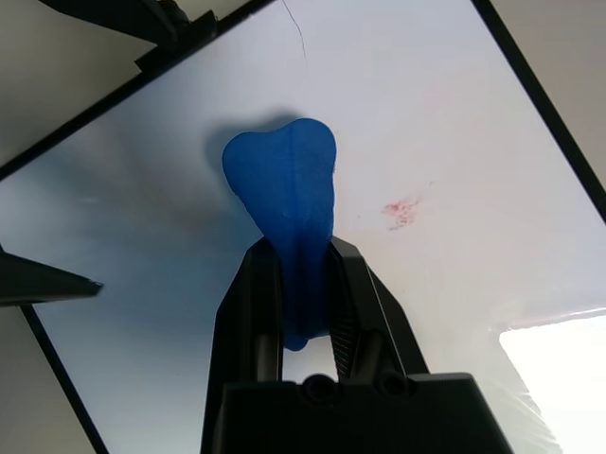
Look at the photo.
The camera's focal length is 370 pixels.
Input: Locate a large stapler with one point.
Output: Not in view.
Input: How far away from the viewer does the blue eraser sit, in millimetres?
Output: 124 mm.
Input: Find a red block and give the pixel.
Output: Not found.
